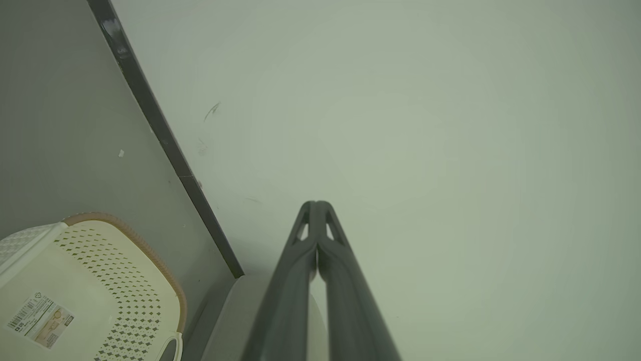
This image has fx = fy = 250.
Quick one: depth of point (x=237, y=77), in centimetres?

About 48.1 cm.

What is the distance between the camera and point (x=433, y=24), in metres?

About 0.400 m.

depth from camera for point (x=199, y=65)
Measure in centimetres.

About 47.5 cm.

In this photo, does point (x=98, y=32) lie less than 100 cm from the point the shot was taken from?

Yes.

